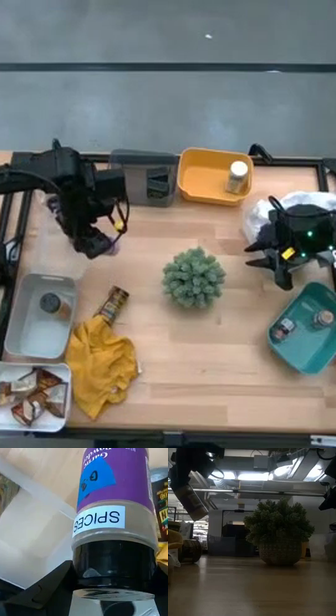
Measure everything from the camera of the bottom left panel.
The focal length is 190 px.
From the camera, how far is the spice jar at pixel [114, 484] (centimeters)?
The depth is 9.6 centimeters.
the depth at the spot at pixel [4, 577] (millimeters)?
324 millimeters.
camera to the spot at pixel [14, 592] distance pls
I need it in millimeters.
Close to 313 millimeters.
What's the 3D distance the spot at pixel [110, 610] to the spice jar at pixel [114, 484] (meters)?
Somewhere around 0.185 meters.
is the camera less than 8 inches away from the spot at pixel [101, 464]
Yes
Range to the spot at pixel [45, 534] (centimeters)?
29.6 centimeters, roughly.
